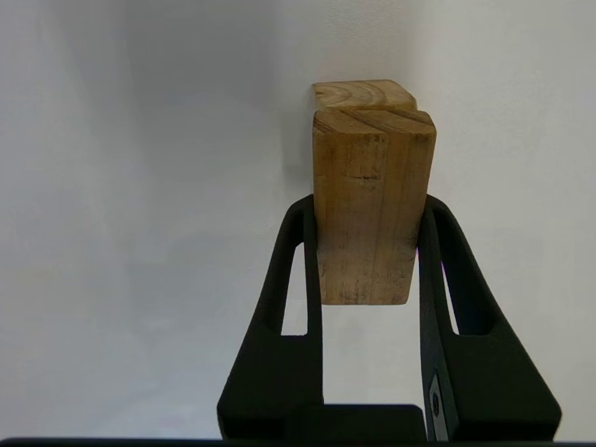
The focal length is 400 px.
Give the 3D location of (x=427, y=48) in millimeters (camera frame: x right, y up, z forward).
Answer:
(58, 78, 176)

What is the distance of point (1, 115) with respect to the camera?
0.571 ft

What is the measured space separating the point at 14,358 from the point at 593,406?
41.7 centimetres

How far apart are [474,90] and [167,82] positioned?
0.14 meters

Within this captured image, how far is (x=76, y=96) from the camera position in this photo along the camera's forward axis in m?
0.17

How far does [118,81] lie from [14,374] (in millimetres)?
182

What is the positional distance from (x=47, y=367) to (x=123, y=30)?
7.57 inches

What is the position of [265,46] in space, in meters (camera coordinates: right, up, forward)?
(-0.014, 0.075, 0.171)

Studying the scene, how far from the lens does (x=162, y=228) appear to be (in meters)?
0.21

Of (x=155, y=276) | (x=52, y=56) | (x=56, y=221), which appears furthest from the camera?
(x=155, y=276)

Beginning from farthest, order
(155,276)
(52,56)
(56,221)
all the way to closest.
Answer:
1. (155,276)
2. (56,221)
3. (52,56)

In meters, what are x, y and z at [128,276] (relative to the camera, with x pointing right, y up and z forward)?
(-0.089, -0.028, 0.217)

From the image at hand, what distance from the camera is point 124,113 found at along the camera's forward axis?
178mm

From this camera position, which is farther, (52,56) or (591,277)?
(591,277)

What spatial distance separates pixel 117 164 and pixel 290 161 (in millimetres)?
79

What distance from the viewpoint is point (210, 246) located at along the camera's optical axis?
0.702ft

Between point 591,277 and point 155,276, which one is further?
point 591,277

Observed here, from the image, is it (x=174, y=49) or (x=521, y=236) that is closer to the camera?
(x=174, y=49)

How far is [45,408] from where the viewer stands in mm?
254

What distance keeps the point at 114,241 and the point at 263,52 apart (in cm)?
11.7

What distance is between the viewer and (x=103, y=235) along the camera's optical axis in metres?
0.20

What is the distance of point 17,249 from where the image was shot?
202 mm

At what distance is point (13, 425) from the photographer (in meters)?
0.26
